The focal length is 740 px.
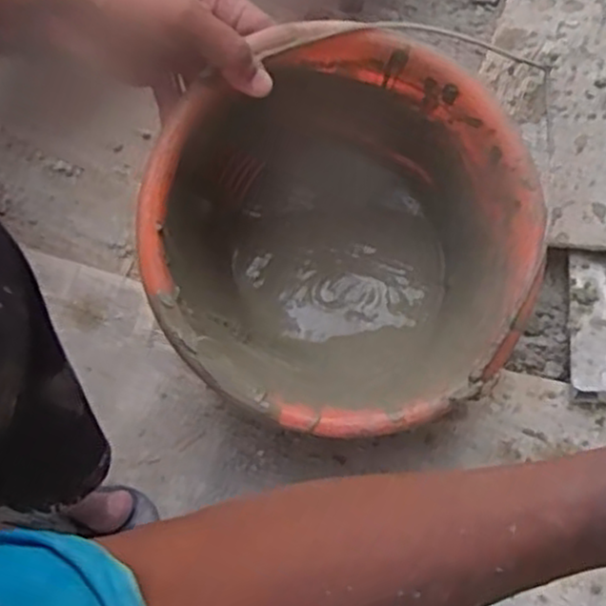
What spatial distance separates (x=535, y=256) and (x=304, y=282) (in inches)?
7.36

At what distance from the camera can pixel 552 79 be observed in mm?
676

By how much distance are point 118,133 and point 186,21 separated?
324mm

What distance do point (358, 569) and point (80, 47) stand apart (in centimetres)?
32.2

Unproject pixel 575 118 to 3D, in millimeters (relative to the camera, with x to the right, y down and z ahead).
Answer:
(242, -161, 648)

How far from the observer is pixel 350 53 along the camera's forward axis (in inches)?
18.21

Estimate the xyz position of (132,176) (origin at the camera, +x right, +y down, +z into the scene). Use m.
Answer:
(-0.159, -0.118, 0.727)

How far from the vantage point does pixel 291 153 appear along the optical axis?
0.613 meters

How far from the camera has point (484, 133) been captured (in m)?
0.460

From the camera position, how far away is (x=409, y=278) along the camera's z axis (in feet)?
1.862

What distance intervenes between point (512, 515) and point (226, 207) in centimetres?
37.4

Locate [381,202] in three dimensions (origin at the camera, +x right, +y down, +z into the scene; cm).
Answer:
(6.5, -8.0, 60.3)

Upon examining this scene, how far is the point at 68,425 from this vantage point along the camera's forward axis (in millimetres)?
431

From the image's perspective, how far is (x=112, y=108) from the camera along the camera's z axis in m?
0.727

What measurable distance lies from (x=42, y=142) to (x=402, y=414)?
1.497ft

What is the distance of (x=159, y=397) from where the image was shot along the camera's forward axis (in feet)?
2.029

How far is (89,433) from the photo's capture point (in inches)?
18.06
